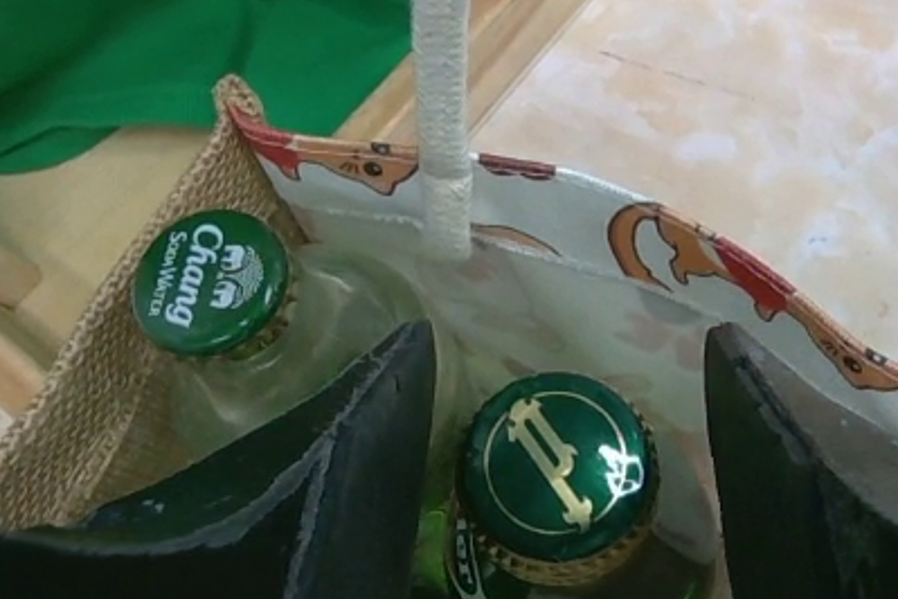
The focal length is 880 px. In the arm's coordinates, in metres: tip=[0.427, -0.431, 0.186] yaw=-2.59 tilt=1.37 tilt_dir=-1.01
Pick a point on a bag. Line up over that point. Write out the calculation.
Bag: pixel (557, 271)
Going straight down, the gripper lands at: (614, 522)
Offset right in the picture ~ -0.007 m
Offset up in the picture ~ 0.034 m
Picture right, in the arm's axes = (cos(yaw), sin(yaw)) = (cos(-2.59), sin(-2.59)) = (-0.852, -0.524)
Picture up, in the arm's axes = (-sin(yaw), cos(yaw)) = (0.524, -0.852)
Move = offset right * picture right + offset up * picture up = -0.007 * (-0.852, -0.524) + 0.034 * (0.524, -0.852) = (0.024, -0.025) m
New position = tip + move = (0.427, -0.431) + (0.024, -0.025) = (0.451, -0.456) m
Distance to move = sqrt(0.024**2 + (-0.025)**2) = 0.035 m
Lined up already (within 0.02 m)? 0.035 >= 0.02, so no
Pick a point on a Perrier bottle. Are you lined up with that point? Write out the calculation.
Perrier bottle: pixel (586, 537)
Going straight down, the gripper lands at: (614, 522)
Offset right in the picture ~ 0.004 m
Offset up in the picture ~ -0.035 m
Picture right, in the arm's axes = (cos(yaw), sin(yaw)) = (cos(-2.59), sin(-2.59)) = (-0.852, -0.524)
Picture up, in the arm's axes = (-sin(yaw), cos(yaw)) = (0.524, -0.852)
Move = offset right * picture right + offset up * picture up = 0.004 * (-0.852, -0.524) + (-0.035) * (0.524, -0.852) = (-0.022, 0.028) m
New position = tip + move = (0.427, -0.431) + (-0.022, 0.028) = (0.405, -0.403) m
Distance to move = sqrt((-0.022)**2 + 0.028**2) = 0.036 m
Lined up (within 0.02 m)? 0.036 >= 0.02, so no
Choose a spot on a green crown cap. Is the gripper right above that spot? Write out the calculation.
Green crown cap: pixel (561, 467)
Going straight down, the gripper lands at: (614, 522)
Offset right in the picture ~ 0.001 m
Offset up in the picture ~ -0.027 m (measured parallel to the ground, though from here the point appears above the landing spot)
Picture right, in the arm's axes = (cos(yaw), sin(yaw)) = (cos(-2.59), sin(-2.59)) = (-0.852, -0.524)
Picture up, in the arm's axes = (-sin(yaw), cos(yaw)) = (0.524, -0.852)
Move = offset right * picture right + offset up * picture up = 0.001 * (-0.852, -0.524) + (-0.027) * (0.524, -0.852) = (-0.015, 0.022) m
New position = tip + move = (0.427, -0.431) + (-0.015, 0.022) = (0.412, -0.409) m
Distance to move = sqrt((-0.015)**2 + 0.022**2) = 0.027 m
Lined up (within 0.02 m)? 0.027 >= 0.02, so no
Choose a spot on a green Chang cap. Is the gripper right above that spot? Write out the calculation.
Green Chang cap: pixel (210, 282)
Going straight down, the gripper lands at: (614, 522)
Offset right in the picture ~ -0.060 m
Offset up in the picture ~ 0.009 m
Picture right, in the arm's axes = (cos(yaw), sin(yaw)) = (cos(-2.59), sin(-2.59)) = (-0.852, -0.524)
Picture up, in the arm's axes = (-sin(yaw), cos(yaw)) = (0.524, -0.852)
Move = offset right * picture right + offset up * picture up = -0.060 * (-0.852, -0.524) + 0.009 * (0.524, -0.852) = (0.056, 0.024) m
New position = tip + move = (0.427, -0.431) + (0.056, 0.024) = (0.483, -0.407) m
Distance to move = sqrt(0.056**2 + 0.024**2) = 0.061 m
Lined up (within 0.02 m)? 0.061 >= 0.02, so no
